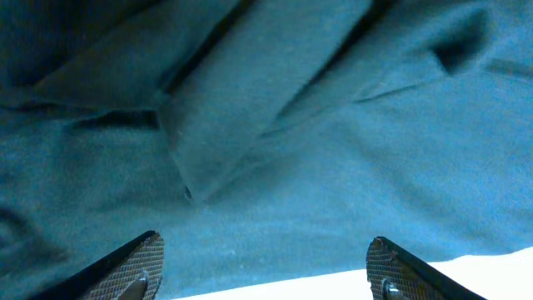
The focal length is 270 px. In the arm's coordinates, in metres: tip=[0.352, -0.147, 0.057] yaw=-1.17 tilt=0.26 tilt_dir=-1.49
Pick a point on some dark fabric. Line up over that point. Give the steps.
Dark fabric: pixel (275, 129)
Going straight down, the gripper lands at: (240, 160)
Gap right in the image ≈ 0.018 m
Gap up in the image ≈ 0.017 m
Image right, in the arm's axes = (cos(yaw), sin(yaw)) = (cos(-1.17), sin(-1.17)) = (0.390, -0.921)
Image up, in the arm's axes = (-sin(yaw), cos(yaw)) = (0.921, 0.390)
Move = gap right · image right + gap up · image up = 0.018 · (0.390, -0.921) + 0.017 · (0.921, 0.390) = (0.023, -0.010) m
Goal = tip + move = (0.352, -0.147) + (0.023, -0.010) = (0.375, -0.157) m
Distance to move = √(0.023² + (-0.010)²) = 0.025 m
Lined up before the move (within 0.02 m)? 0.025 ≥ 0.02, so no
